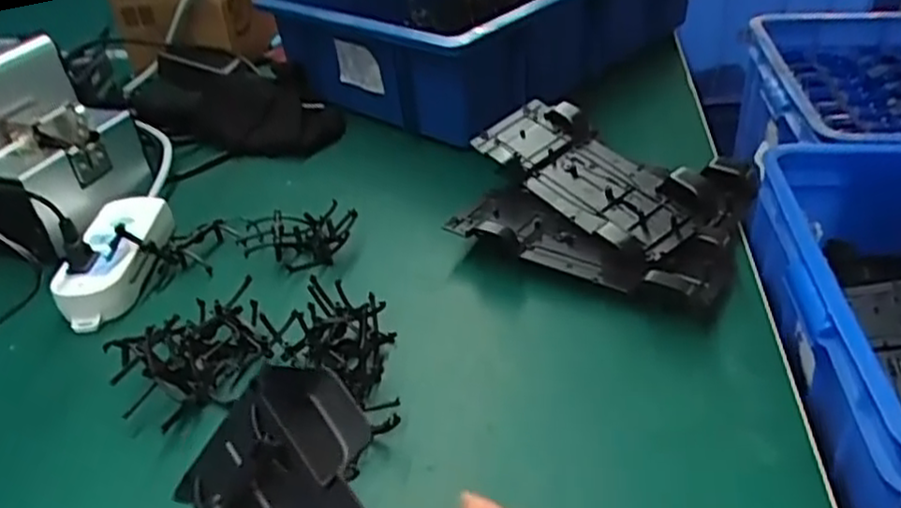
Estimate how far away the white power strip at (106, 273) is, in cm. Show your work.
Edge pixels: (163, 198), (71, 328)
Physical size: about 12.3 cm
Size in the image = sqrt((163 - 71)^2 + (328 - 198)^2) = 159 px
Focal length: about 720 px
Depth = focal length * physical size / size in the image = 720 * 12.3 / 159 = 55.7 cm
